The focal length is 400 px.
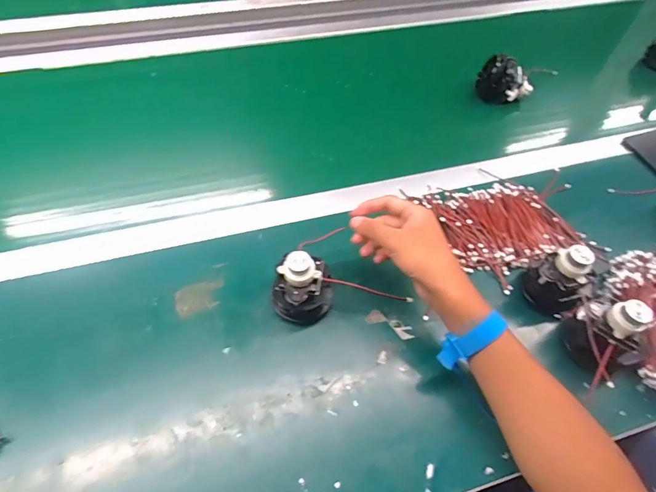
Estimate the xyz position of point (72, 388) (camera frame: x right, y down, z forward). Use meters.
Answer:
(-0.265, 0.149, 0.420)

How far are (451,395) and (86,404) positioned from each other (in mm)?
373

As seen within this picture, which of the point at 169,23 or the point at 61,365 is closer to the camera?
the point at 61,365

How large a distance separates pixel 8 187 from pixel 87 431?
0.813 meters

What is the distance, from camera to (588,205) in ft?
2.121

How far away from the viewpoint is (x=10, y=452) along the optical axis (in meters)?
0.381

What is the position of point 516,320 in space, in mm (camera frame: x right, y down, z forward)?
(231, 91, 497)

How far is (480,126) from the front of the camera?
79.9 centimetres

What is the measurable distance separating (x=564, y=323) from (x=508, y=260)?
101 mm

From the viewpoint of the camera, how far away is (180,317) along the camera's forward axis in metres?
0.458

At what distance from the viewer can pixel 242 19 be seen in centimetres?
88.9

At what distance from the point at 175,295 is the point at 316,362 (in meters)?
0.182

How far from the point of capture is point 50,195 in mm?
990

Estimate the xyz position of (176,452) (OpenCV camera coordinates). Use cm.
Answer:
(-14.5, 19.8, 38.7)

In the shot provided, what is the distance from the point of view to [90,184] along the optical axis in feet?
3.367

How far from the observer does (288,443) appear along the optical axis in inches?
15.49

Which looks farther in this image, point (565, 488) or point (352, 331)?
point (352, 331)

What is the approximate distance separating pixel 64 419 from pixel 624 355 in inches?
22.01

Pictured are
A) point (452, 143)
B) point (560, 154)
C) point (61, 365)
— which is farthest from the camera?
point (452, 143)

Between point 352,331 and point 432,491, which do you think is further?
point 352,331

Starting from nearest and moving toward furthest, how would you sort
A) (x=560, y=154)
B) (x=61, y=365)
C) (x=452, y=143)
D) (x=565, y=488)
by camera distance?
(x=565, y=488), (x=61, y=365), (x=560, y=154), (x=452, y=143)

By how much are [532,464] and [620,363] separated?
138 mm

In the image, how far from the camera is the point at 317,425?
0.403 m
